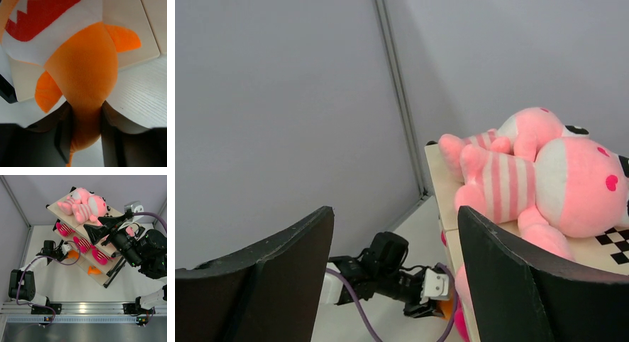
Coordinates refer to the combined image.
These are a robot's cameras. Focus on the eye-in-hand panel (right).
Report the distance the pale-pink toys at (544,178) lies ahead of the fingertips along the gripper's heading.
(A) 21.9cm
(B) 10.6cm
B
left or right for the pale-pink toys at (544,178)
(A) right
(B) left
A
